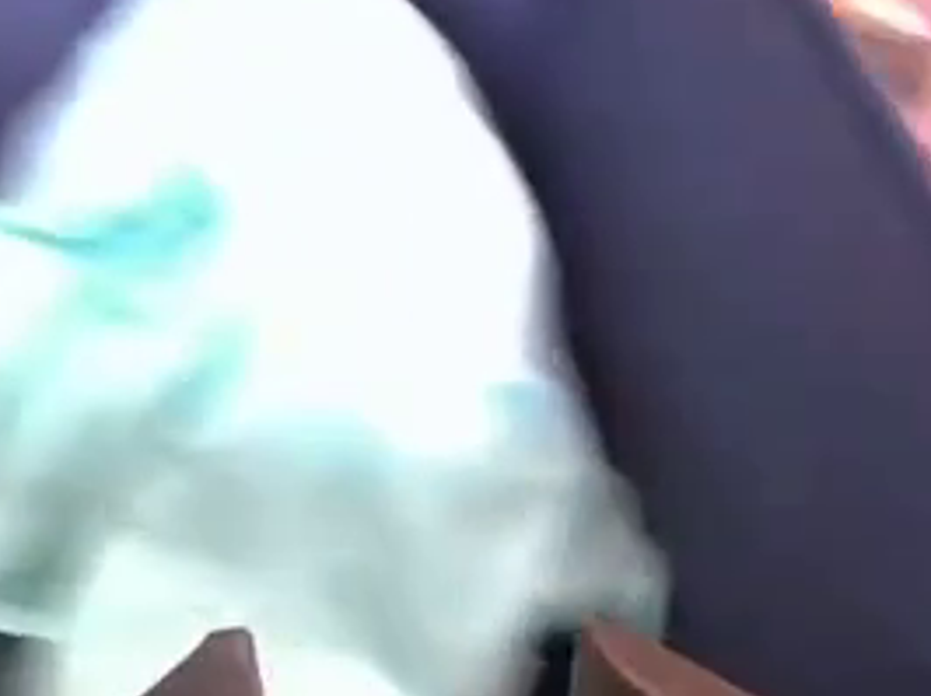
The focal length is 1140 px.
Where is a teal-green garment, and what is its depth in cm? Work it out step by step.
Pixel: (236, 424)
Opposite edges: (26, 645), (516, 180)
Size in pixels = √((516 − 26)² + (645 − 180)²) = 676 px
Physical size ≈ 23.1 cm
Depth = focal length × physical size ÷ size in pixels = 1140 × 23.1 ÷ 676 = 39.0 cm
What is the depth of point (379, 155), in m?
0.38
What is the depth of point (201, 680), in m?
0.09
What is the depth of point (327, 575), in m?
0.39
